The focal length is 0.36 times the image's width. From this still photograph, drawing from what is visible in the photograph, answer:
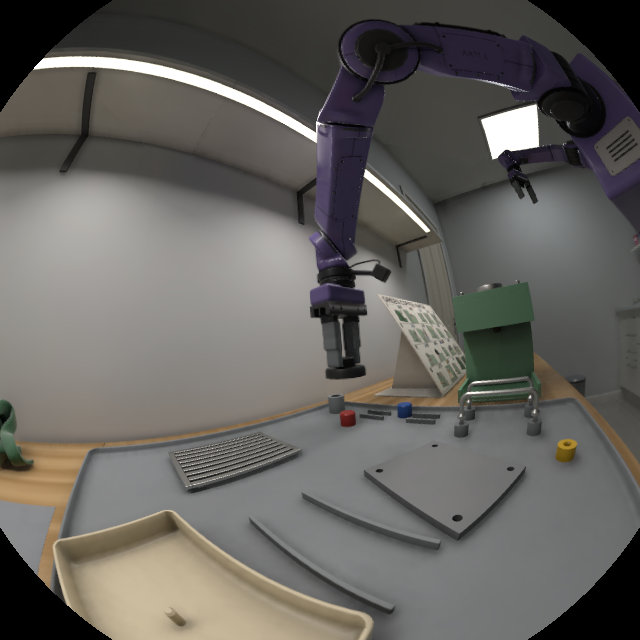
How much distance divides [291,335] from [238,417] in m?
0.230

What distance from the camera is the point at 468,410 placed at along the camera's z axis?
0.275m

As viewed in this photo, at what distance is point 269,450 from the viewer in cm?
25.5

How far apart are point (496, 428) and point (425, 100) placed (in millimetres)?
1890

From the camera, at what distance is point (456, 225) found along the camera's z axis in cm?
213.0

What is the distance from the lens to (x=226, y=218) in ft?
1.520

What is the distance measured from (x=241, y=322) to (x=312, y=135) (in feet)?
1.504

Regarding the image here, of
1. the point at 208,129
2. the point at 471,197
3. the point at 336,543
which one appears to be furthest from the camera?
the point at 471,197

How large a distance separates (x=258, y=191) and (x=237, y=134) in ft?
0.581

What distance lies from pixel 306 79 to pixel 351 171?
1387 mm

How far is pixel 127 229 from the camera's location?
302mm

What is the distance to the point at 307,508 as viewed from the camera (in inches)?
5.72

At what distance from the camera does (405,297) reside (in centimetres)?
107.4

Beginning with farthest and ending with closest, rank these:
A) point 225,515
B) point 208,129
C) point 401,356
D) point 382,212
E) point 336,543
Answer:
1. point 382,212
2. point 401,356
3. point 208,129
4. point 225,515
5. point 336,543

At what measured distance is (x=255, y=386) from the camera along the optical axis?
1.510 ft

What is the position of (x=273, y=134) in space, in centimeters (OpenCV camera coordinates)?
(-10.7, -42.6, 40.0)

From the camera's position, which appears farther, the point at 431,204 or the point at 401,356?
the point at 431,204

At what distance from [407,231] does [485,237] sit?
173.6cm

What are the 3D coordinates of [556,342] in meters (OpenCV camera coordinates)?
(2.267, 0.216, 1.357)

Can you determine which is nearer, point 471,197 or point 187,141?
point 187,141

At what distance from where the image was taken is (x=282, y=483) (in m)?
0.188

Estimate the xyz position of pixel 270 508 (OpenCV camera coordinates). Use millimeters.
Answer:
(-42, 159, 145)

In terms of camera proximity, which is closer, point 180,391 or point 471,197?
point 180,391
